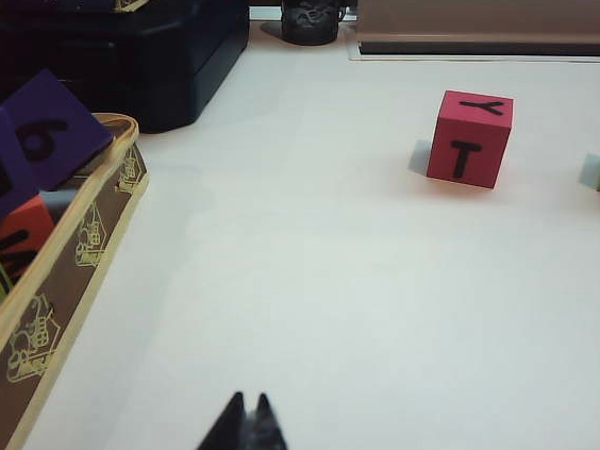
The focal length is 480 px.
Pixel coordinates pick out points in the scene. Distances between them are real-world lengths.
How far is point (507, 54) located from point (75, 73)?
479mm

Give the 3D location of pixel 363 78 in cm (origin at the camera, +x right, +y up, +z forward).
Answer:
(7.0, 16.2, 53.2)

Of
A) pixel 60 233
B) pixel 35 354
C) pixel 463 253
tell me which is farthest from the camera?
pixel 463 253

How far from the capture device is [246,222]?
333 millimetres

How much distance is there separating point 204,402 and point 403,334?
4.20 inches

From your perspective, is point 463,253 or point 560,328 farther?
point 463,253

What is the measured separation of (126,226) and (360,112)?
0.817 feet

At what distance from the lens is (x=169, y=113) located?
1.400 feet

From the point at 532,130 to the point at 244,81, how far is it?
0.965 feet

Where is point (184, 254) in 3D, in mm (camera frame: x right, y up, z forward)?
(-74, -19, 308)

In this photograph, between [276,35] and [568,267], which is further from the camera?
[276,35]

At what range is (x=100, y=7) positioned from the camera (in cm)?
40.2

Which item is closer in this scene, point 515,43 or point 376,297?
point 376,297

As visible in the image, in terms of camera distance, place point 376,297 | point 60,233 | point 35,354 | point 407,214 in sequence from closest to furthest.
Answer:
point 35,354 → point 60,233 → point 376,297 → point 407,214

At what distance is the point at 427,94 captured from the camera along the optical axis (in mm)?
497

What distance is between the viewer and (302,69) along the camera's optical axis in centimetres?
55.3

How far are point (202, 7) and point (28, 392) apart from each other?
0.35 metres

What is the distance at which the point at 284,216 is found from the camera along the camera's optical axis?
13.31 inches

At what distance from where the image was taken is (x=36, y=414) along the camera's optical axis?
22.3 centimetres

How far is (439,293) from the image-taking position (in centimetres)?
27.9

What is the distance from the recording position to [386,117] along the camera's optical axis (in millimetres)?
457

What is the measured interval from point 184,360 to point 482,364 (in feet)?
0.49

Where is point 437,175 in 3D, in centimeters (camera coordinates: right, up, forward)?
(10.5, 3.8, 37.0)
